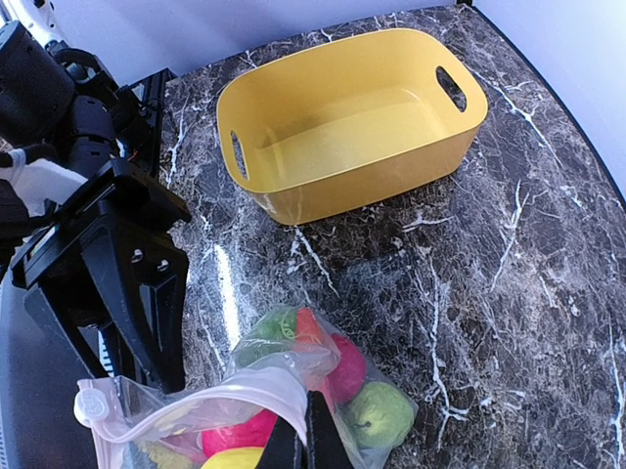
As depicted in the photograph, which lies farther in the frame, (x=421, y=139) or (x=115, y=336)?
(x=421, y=139)

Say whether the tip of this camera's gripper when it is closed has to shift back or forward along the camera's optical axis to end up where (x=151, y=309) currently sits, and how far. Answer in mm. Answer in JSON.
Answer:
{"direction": "forward", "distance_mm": 61}

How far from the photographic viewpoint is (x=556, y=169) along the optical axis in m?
0.393

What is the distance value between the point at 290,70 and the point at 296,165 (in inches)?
5.39

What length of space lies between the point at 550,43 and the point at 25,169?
2.337ft

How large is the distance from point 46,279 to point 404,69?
19.87 inches

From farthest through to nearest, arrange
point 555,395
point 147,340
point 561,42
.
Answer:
1. point 561,42
2. point 555,395
3. point 147,340

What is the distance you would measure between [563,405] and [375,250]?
317 millimetres

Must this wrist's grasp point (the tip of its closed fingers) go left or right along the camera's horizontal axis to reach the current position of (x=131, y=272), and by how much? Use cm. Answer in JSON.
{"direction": "left", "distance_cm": 7.3}

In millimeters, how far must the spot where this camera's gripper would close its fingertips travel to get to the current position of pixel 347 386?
212

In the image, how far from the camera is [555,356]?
0.307 metres

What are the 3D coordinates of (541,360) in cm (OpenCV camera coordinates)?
(28.3, 14.8, 31.1)

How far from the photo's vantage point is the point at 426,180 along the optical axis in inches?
15.94

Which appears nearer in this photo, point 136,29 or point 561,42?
point 561,42

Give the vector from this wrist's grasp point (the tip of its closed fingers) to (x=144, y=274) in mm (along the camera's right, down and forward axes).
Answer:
(-80, -33, 60)

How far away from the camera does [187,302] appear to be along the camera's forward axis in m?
0.431

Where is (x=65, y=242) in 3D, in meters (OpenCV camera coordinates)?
(-0.109, 0.003, 0.127)

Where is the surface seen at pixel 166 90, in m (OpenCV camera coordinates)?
(-0.292, -0.309, 0.628)

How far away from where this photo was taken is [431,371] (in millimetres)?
339

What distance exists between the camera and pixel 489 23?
21.10 inches

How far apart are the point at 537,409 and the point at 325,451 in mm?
386

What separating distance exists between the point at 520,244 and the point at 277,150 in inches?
14.48

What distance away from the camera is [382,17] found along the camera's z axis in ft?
1.940

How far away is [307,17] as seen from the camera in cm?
59.6

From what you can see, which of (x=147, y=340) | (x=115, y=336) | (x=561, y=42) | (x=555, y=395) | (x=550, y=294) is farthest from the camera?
(x=561, y=42)

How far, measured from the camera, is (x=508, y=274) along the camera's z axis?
1.179 ft

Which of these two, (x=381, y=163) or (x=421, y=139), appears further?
(x=421, y=139)
